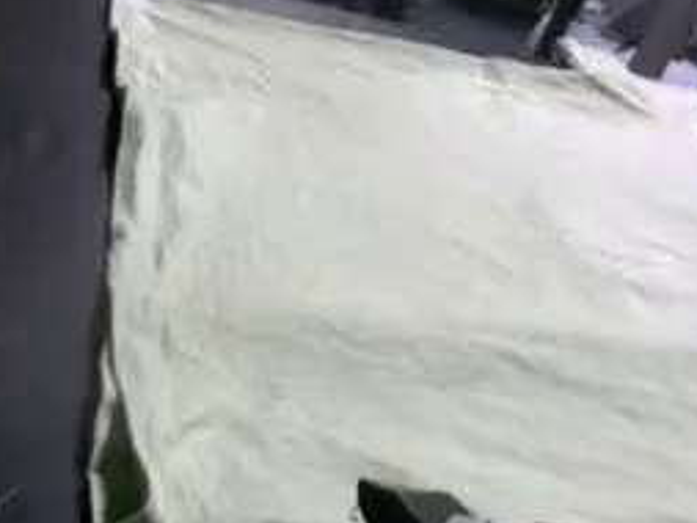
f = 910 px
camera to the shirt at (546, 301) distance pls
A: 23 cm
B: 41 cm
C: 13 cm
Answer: B: 41 cm
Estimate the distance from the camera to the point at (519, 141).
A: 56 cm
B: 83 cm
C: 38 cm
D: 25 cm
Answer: A: 56 cm
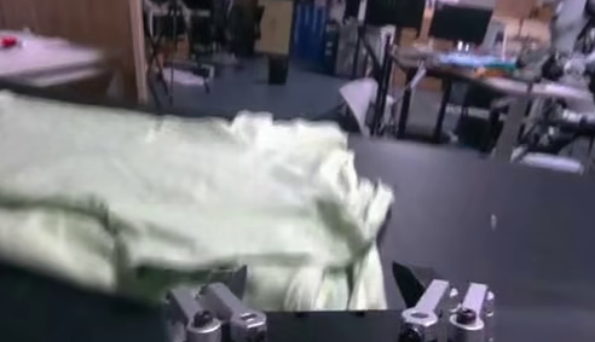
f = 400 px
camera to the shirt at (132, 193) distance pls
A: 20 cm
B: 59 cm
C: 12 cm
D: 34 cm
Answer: D: 34 cm
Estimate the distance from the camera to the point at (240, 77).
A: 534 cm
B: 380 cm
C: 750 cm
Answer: A: 534 cm
